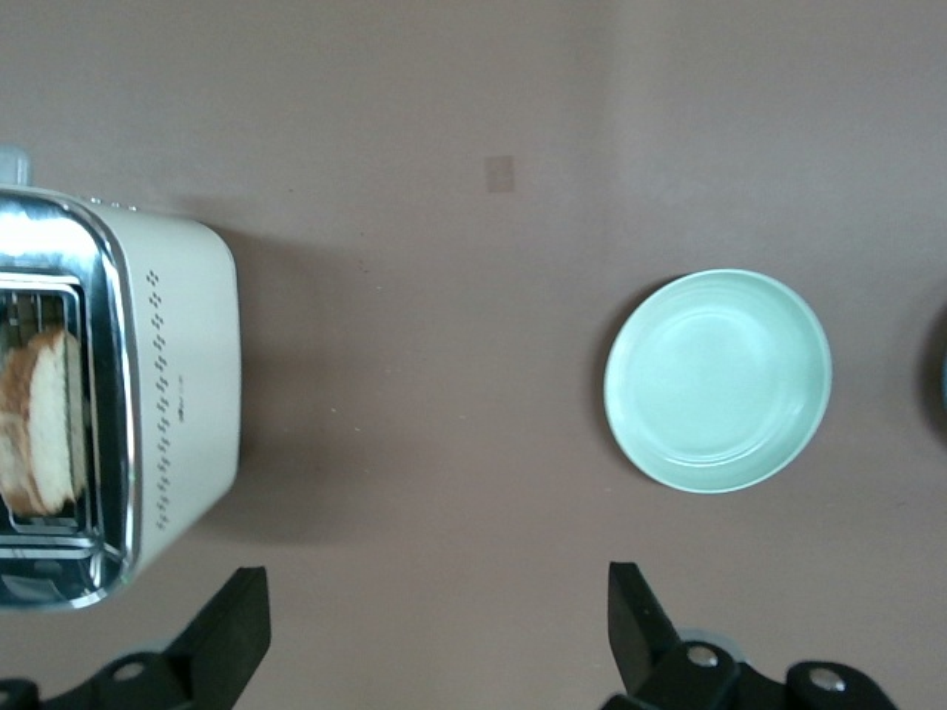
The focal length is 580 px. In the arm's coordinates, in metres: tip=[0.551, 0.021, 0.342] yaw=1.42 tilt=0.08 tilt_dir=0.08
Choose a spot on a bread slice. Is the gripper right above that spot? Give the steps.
Bread slice: pixel (40, 380)
Where the gripper would land: (459, 368)
Gap right in the image ≈ -0.213 m
Gap up in the image ≈ 0.035 m (as if seen from straight overhead; perspective puts the point's pixel below the landing spot)
Image right, in the arm's axes = (cos(yaw), sin(yaw)) = (cos(1.42), sin(1.42)) = (0.150, 0.989)
Image up, in the arm's axes = (-sin(yaw), cos(yaw)) = (-0.989, 0.150)
Move = gap right × image right + gap up × image up = -0.213 × (0.150, 0.989) + 0.035 × (-0.989, 0.150) = (-0.067, -0.205) m
Target = tip + move = (0.551, 0.021) + (-0.067, -0.205) = (0.484, -0.184) m
Distance to move = √((-0.067)² + (-0.205)²) = 0.216 m
Lined up (within 0.02 m)? 0.216 ≥ 0.02, so no
